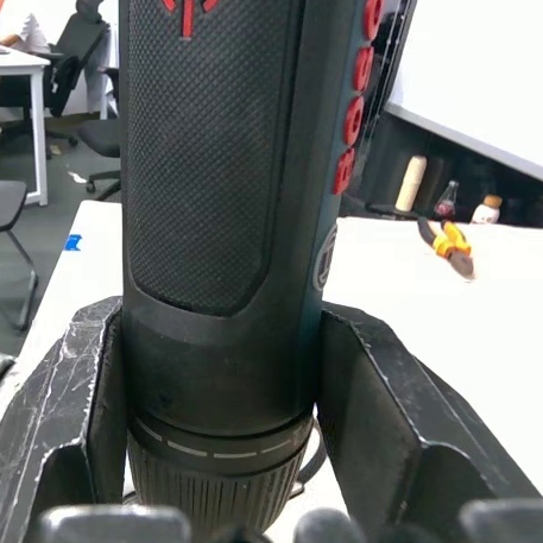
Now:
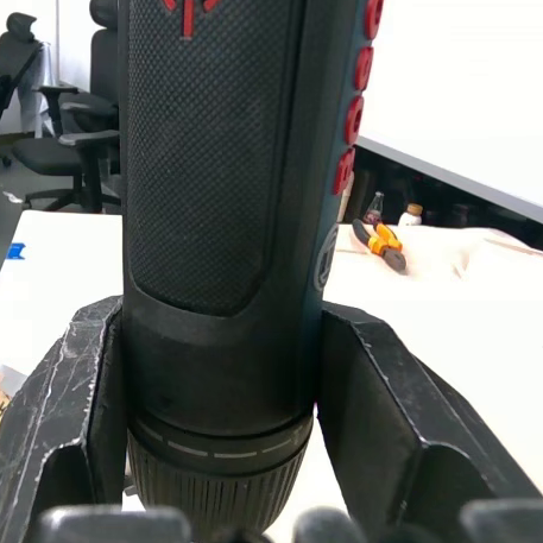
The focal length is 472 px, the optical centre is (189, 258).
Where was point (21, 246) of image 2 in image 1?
[78, 237]
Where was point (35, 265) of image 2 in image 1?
[90, 257]
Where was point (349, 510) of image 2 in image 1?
on the gripper
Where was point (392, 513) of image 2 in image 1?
on the gripper
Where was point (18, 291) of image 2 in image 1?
[73, 283]
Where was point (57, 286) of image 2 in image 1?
[110, 280]
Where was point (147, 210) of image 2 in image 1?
on the gripper
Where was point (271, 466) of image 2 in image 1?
on the gripper
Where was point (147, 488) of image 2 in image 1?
on the gripper
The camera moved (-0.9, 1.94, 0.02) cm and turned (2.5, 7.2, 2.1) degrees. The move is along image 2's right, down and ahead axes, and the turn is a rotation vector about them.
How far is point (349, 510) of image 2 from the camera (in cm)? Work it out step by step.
In image 1: it moves with the camera, so can't triangulate
Depth by eye ≈ 7.3 cm
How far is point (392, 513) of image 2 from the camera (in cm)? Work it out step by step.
In image 1: it moves with the camera, so can't triangulate
Depth by eye ≈ 6.1 cm
